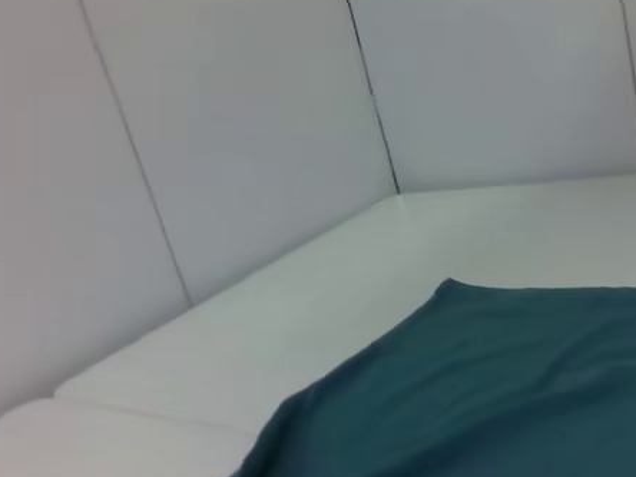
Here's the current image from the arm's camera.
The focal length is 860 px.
Please tell me whether the point at (482, 13) or the point at (357, 387) is farther from the camera.
Answer: point at (482, 13)
Say the depth of the point at (364, 112). Use centimetres. Just the number.
Answer: 122
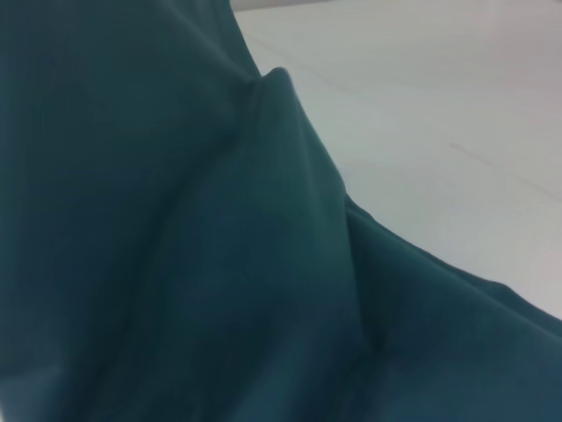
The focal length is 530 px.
Please tell me whether the point at (488, 269) or the point at (309, 67) is farther from the camera.
Answer: point at (309, 67)
Say the depth of the point at (533, 207). Use centimetres. Just the number.
Answer: 36
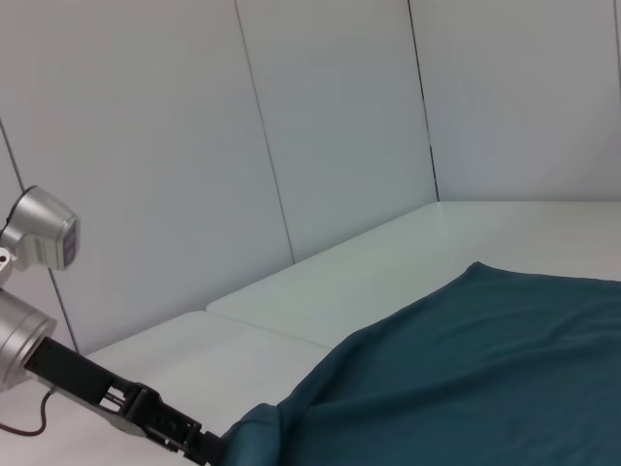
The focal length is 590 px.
Please tell me whether the point at (150, 418) or the point at (182, 345) is farther from the camera.
Answer: point at (182, 345)
Say the depth of the point at (187, 102). Use centimetres. Just the number.
Answer: 89
